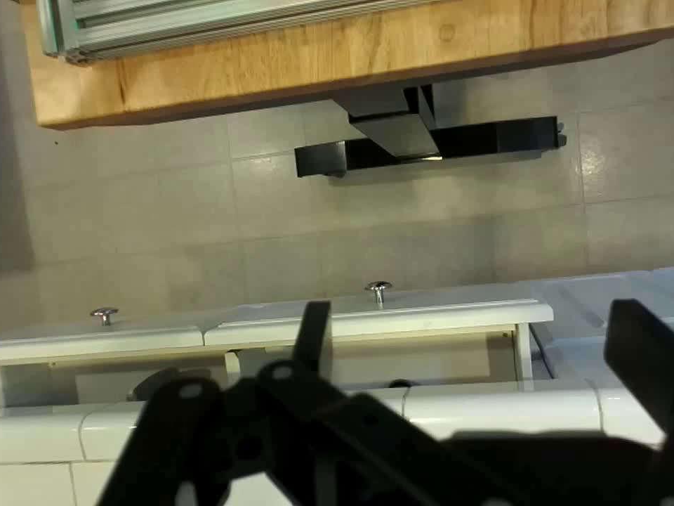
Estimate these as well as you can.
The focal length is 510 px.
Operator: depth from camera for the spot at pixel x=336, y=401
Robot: Somewhere near 0.10 m.
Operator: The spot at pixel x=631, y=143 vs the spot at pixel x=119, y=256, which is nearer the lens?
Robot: The nearer one is the spot at pixel x=631, y=143.
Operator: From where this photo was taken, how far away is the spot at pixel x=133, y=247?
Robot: 1.60 m or so.
